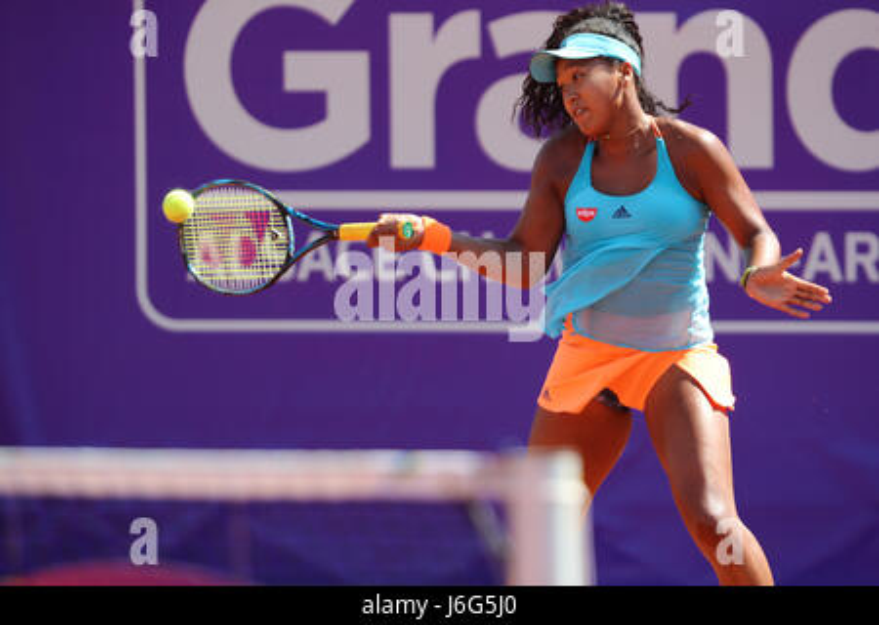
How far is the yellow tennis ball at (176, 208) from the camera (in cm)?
733.2
